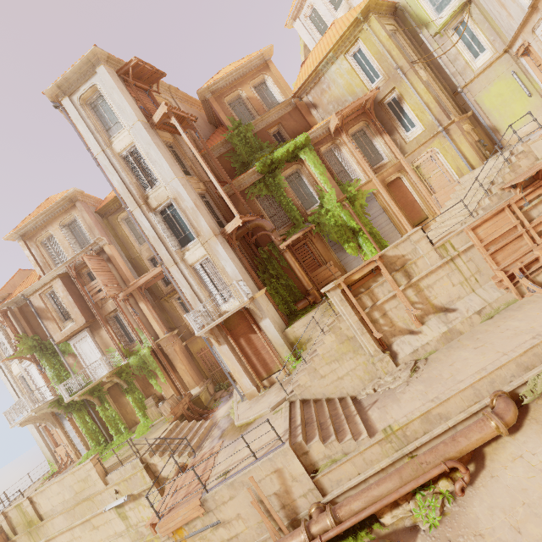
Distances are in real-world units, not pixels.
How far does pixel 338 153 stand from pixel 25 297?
2389 cm

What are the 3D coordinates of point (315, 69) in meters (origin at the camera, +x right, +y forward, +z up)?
(2.96, 18.02, 13.43)

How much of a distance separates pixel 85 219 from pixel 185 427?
15624 mm

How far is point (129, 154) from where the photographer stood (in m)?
15.7

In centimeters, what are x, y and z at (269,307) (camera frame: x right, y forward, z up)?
(-7, 1473, -200)

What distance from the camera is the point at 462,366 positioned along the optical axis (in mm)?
9430

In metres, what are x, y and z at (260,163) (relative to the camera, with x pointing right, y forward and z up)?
(-0.65, 16.55, 6.54)

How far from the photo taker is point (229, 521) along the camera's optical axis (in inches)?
351

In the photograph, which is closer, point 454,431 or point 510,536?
point 510,536

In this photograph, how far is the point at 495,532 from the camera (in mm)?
6375

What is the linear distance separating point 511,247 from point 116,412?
81.5 ft

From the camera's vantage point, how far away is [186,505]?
9117 millimetres

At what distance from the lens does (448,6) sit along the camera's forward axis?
16.2 metres

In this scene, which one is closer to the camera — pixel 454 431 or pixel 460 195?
pixel 454 431

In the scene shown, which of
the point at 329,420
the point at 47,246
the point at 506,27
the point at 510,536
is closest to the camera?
the point at 510,536

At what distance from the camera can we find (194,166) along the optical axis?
17297mm

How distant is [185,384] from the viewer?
19031 millimetres

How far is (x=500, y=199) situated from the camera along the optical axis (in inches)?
454

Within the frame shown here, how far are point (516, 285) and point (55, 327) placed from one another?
2671cm

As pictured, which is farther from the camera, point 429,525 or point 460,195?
point 460,195

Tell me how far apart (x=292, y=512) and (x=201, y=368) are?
13.2 metres

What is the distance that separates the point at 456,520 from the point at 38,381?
26.0 meters

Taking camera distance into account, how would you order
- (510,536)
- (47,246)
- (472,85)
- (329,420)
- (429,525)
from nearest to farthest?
(510,536), (429,525), (329,420), (472,85), (47,246)
